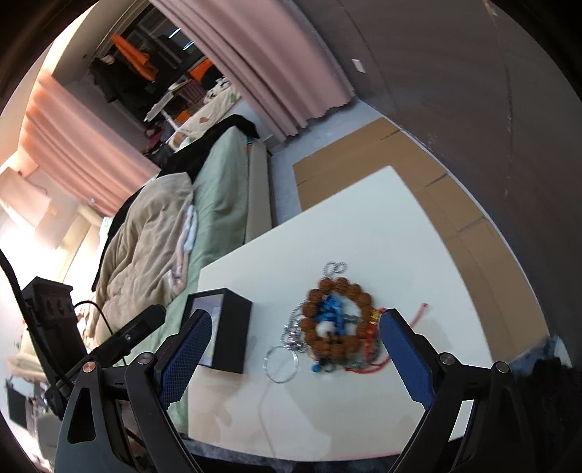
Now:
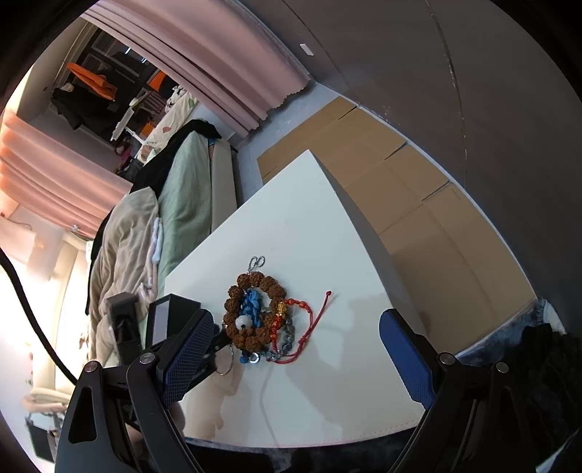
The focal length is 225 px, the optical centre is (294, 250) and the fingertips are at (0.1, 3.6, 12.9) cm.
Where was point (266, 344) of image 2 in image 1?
[350, 352]
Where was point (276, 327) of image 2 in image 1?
[372, 335]
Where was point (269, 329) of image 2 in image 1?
[360, 337]
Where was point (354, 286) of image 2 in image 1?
[448, 301]
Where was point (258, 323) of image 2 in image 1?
[342, 331]
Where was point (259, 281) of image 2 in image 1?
[346, 288]
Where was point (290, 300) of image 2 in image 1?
[382, 309]
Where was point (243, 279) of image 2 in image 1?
[328, 283]
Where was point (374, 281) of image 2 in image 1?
[464, 299]
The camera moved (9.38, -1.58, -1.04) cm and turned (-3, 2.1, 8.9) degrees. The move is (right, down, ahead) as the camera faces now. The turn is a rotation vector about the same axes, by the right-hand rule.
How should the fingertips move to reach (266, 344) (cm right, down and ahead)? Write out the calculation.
Same point in image 1: (350, 352)
Lens distortion: too large to triangulate
Depth ≈ 22.5 cm
Right of the camera ≈ -3.0 cm
Down from the camera ≈ 10.1 cm
From the fingertips = (right, down, depth) - fingertips = (-3.0, 10.1, 22.5) - (0.1, 3.6, 12.9) = (-3.1, 6.5, 9.6) cm
Between the fingers? no
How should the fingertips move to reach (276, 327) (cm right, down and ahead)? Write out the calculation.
Same point in image 1: (372, 335)
Lens distortion: too large to triangulate
Depth ≈ 21.2 cm
Right of the camera ≈ -1.7 cm
Down from the camera ≈ 7.6 cm
From the fingertips = (right, down, depth) - fingertips = (-1.7, 7.6, 21.2) - (0.1, 3.6, 12.9) = (-1.8, 4.0, 8.3) cm
Between the fingers? no
